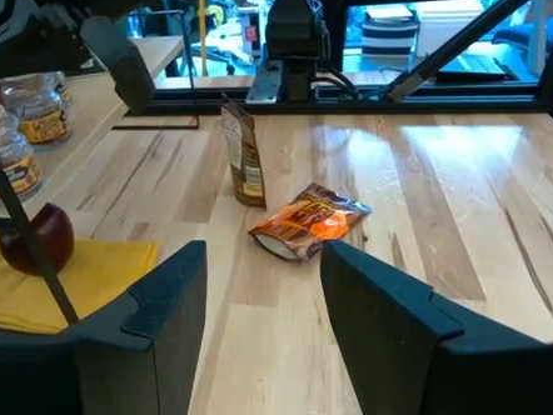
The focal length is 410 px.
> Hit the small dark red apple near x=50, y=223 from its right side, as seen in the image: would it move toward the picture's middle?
No.
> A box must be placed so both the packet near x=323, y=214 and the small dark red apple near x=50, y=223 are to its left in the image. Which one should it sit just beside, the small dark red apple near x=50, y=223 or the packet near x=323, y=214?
The packet.
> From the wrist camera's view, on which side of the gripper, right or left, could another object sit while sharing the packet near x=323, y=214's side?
Right.
